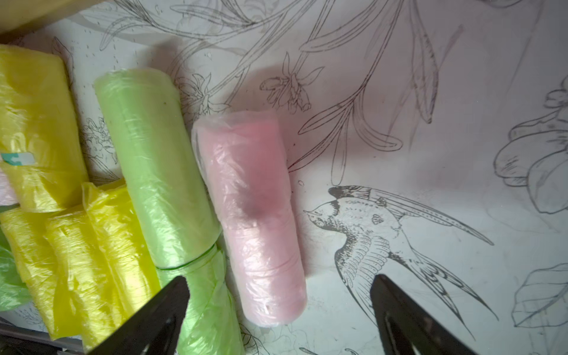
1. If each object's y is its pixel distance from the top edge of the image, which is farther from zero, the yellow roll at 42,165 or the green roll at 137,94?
the yellow roll
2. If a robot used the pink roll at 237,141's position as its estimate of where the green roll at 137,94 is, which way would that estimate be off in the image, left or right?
right
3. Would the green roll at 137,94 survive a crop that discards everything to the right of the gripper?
yes
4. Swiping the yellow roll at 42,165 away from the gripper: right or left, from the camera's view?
left
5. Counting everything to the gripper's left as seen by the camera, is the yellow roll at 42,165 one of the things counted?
yes
